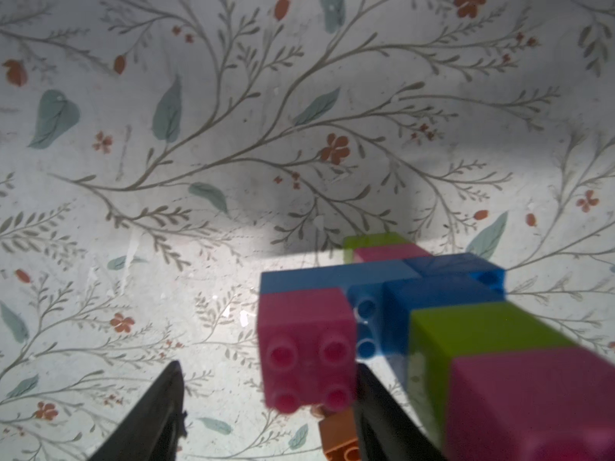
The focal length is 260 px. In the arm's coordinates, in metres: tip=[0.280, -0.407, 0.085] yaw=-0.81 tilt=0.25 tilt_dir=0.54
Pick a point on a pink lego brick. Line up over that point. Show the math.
Pink lego brick: at (307, 327)
Going straight down, the gripper lands at: (275, 377)
Error right in the image: about 0.009 m
Error up in the image: about 0.026 m
Image right, in the arm's axes = (cos(yaw), sin(yaw)) = (cos(-0.81), sin(-0.81)) = (0.689, -0.724)
Image up, in the arm's axes = (-sin(yaw), cos(yaw)) = (0.724, 0.689)
Move = error right * image right + error up * image up = 0.009 * (0.689, -0.724) + 0.026 * (0.724, 0.689) = (0.025, 0.011) m
Target = tip + move = (0.280, -0.407) + (0.025, 0.011) = (0.305, -0.396) m
Distance to move = sqrt(0.025^2 + 0.011^2) = 0.027 m
Lined up to begin with (within 0.02 m)? 0.027 >= 0.02, so no
